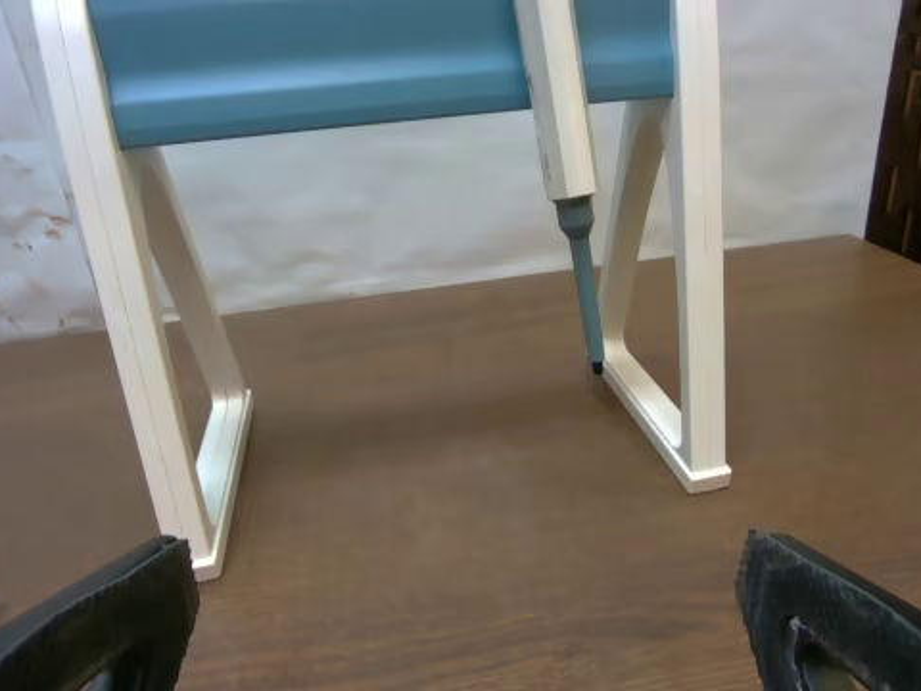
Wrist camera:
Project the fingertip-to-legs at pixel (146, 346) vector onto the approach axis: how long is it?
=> 18.7 centimetres.
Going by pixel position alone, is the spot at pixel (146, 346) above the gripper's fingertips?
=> Yes.
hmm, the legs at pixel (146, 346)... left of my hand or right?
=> Left.
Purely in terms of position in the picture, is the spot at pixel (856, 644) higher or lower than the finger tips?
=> Lower.
